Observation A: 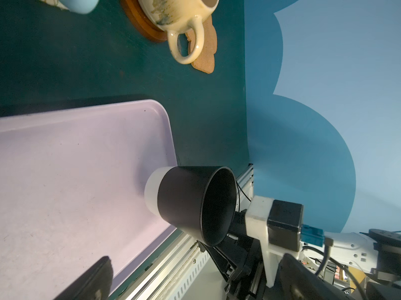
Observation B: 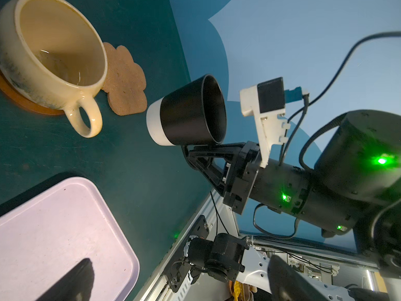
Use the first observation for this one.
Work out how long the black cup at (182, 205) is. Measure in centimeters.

12.3 cm.

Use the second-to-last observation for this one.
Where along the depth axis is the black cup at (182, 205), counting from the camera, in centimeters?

19.3 cm.

